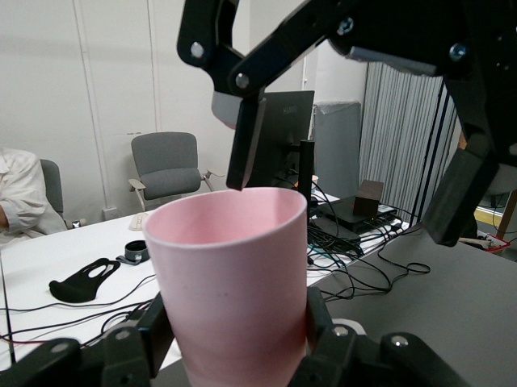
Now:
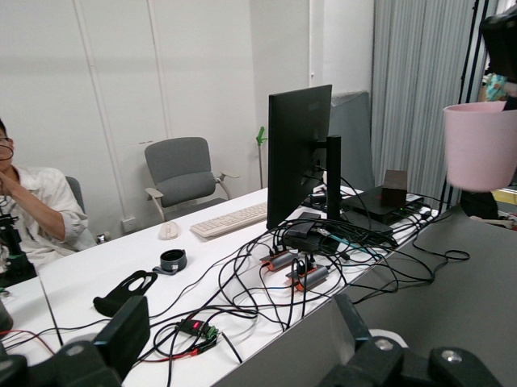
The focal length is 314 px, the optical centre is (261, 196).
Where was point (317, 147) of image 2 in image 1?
[291, 150]
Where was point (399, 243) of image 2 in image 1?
[365, 252]
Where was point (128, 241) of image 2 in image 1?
[97, 229]
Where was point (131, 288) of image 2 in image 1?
[91, 274]
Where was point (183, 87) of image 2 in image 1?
[177, 82]
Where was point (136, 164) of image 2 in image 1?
[123, 155]
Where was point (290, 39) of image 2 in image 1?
hidden
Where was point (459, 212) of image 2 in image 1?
[428, 227]
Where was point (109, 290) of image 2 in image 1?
[68, 275]
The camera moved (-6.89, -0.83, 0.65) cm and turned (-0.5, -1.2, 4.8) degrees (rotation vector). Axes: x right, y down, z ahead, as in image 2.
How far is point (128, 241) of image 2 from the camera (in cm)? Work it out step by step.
Match in image 1: (97, 229)
Lens distortion: small
Without the rotation = (97, 229) rotated by (0.5, 1.2, -4.8) degrees = (109, 239)
Shift in x = 109 - 128 = -19 px
Pixels from centre = 109 - 261 = -152 px
Depth = (focal length * move right - pixels from centre * move ahead) / shift = (314 * (-6.89) - (-152) * 0.65) / (-19) = (-2163.46 - (-98.8)) / (-19) = -2064.66 / (-19) = 108.7 cm
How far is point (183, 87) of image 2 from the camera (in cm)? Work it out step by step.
Match in image 1: (177, 82)
Lens distortion: small
Without the rotation = (177, 82) rotated by (0.5, 1.2, -4.8) degrees = (174, 87)
Shift in x = 174 - 183 = -9 px, too small to triangulate
Depth ~ 221.5 cm
